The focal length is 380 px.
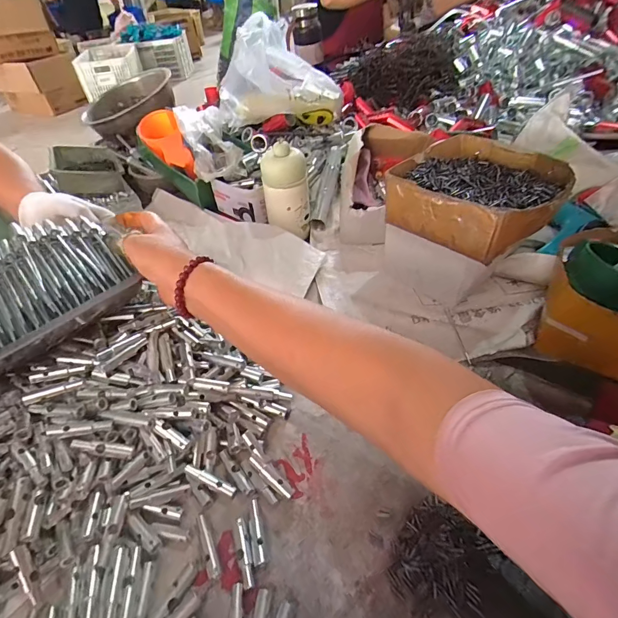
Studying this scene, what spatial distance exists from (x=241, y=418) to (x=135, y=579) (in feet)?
0.51

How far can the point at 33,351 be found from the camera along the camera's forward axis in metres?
0.39

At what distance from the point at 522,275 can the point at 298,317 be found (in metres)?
0.36

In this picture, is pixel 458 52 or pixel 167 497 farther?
pixel 458 52

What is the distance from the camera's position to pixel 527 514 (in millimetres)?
182

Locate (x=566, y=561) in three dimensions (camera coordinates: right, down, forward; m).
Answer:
(0.114, 0.112, 0.169)

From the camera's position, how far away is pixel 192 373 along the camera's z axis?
0.39 m

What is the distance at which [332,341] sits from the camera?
0.28 m

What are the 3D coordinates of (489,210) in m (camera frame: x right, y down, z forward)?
(0.179, -0.098, 0.380)

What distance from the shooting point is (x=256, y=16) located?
583 millimetres

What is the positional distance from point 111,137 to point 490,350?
86.6 centimetres

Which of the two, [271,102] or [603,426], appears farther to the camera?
[271,102]

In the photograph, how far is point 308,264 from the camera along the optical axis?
0.55 m

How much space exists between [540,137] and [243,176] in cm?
48.3

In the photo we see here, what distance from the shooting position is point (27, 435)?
12.98 inches

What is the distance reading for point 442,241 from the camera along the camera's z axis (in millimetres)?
431

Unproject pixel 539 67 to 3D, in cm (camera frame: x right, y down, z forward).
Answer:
(56.9, -59.5, 94.5)

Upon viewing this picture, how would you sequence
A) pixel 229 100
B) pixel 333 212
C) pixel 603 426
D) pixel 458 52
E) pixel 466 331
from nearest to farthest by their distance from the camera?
pixel 603 426
pixel 466 331
pixel 333 212
pixel 229 100
pixel 458 52

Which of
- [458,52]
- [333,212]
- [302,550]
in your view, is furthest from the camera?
[458,52]

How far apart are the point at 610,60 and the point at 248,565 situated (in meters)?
1.37

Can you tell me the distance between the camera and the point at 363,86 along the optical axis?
3.384 feet

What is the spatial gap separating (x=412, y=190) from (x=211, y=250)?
0.33 m

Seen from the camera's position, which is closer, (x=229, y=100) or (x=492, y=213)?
(x=492, y=213)
